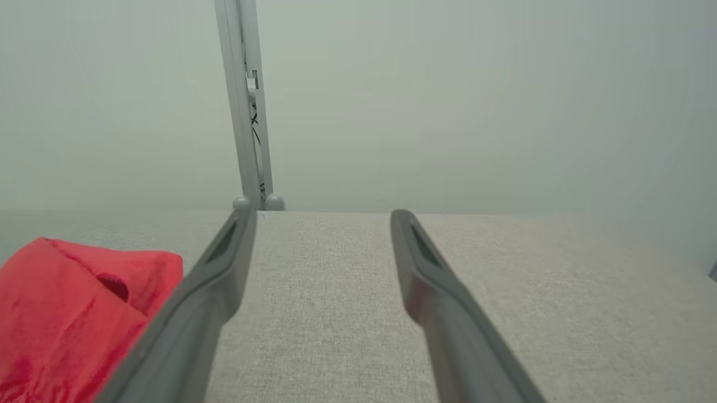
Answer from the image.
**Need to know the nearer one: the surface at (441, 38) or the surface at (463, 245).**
The surface at (463, 245)

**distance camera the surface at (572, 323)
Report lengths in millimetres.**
Around 273 mm

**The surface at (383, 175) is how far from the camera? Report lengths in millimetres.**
Around 719 mm

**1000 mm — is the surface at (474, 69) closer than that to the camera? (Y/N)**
Y

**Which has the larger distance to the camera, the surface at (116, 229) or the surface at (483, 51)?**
The surface at (483, 51)

